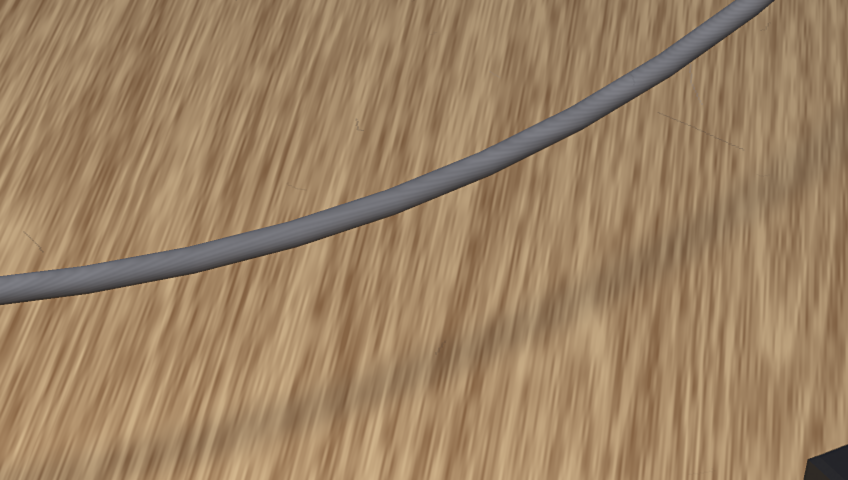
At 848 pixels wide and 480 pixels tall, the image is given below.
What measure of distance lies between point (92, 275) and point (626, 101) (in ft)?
0.418

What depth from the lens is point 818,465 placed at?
0.754 meters

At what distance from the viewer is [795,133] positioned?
0.925 meters

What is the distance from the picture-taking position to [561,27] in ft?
3.195

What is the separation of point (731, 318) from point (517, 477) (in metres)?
0.110

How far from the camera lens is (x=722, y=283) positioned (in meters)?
0.847

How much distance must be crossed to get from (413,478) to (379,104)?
20.2 centimetres

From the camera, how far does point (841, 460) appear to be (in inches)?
29.69

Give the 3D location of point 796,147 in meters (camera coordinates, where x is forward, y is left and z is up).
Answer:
(0.918, -0.131, 0.032)

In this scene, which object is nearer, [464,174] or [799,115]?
[464,174]

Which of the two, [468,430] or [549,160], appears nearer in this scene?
[468,430]

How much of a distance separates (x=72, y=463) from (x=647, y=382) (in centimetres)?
17.8

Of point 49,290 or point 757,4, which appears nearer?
point 49,290

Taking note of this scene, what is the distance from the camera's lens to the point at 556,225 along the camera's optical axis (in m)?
0.867

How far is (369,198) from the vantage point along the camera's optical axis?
0.541m

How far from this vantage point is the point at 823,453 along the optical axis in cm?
75.7

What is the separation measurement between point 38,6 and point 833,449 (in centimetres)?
35.8

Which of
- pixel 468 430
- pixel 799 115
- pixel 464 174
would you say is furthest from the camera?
pixel 799 115

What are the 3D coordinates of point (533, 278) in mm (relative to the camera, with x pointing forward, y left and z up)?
(842, -35, -12)

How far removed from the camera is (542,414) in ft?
2.576

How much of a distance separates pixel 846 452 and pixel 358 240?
183 mm

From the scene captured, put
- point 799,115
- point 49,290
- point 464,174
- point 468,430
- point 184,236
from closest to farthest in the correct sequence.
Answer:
point 49,290 < point 464,174 < point 468,430 < point 184,236 < point 799,115

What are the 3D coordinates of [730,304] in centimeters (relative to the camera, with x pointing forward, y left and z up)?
(83.8, -9.8, -2.1)
